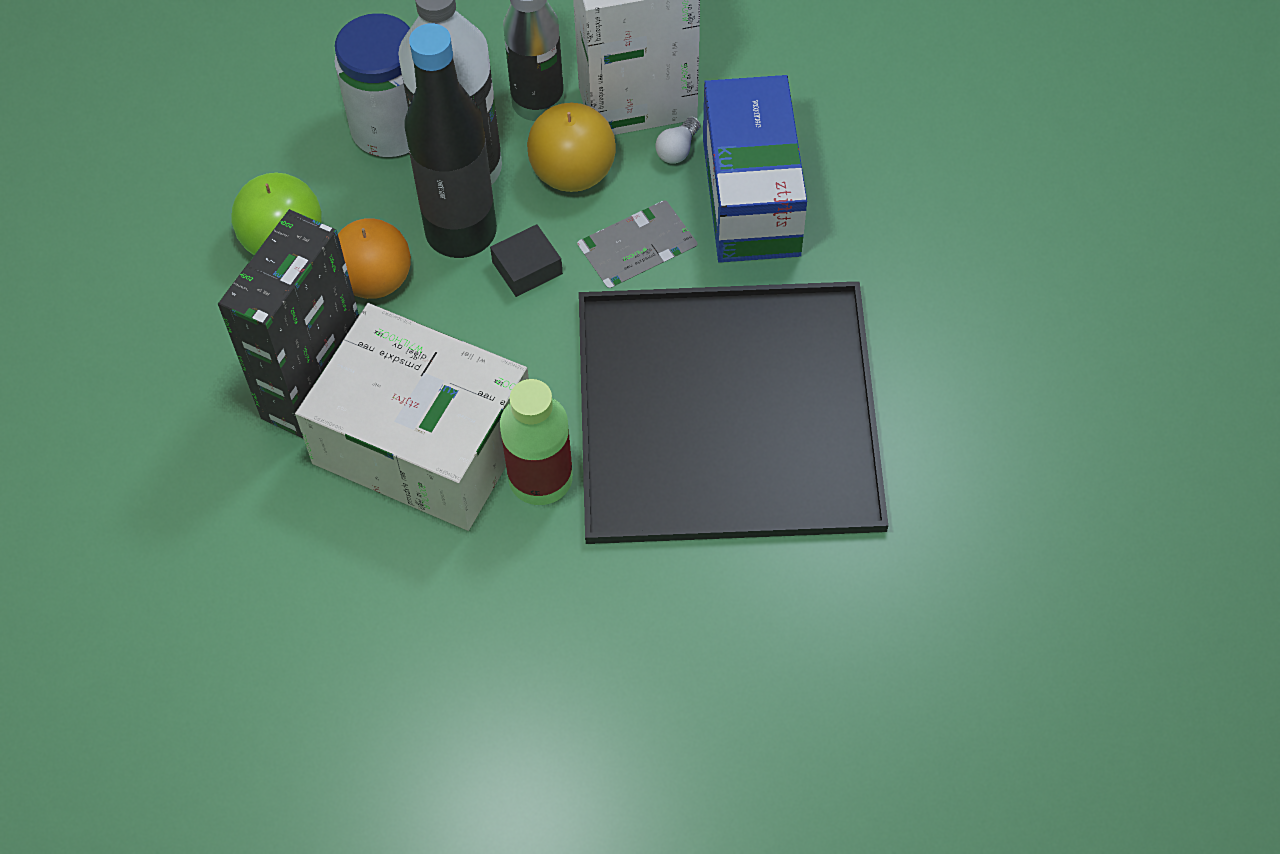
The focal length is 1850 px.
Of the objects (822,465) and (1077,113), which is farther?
(1077,113)

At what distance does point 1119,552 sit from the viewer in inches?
54.25

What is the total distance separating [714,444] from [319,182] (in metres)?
0.418

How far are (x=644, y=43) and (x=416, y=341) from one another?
317mm

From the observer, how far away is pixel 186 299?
150.2 cm

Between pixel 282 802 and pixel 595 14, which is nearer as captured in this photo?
pixel 282 802

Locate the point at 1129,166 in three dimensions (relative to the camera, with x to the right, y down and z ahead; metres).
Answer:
(0.413, -0.220, 1.558)

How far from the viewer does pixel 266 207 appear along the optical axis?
1467 millimetres

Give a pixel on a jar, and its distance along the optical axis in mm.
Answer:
[373,82], 1486 mm

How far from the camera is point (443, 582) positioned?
1372mm

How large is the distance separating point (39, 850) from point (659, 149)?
73.2 cm

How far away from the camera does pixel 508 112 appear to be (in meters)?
1.595

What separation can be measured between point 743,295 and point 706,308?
1.28 inches

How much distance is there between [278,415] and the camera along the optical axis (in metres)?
1.420

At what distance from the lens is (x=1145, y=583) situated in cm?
136.5

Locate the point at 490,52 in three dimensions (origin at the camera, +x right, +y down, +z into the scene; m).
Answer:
(-0.132, -0.330, 1.629)

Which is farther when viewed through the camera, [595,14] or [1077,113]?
[1077,113]

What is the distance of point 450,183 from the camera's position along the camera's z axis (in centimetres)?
143.2
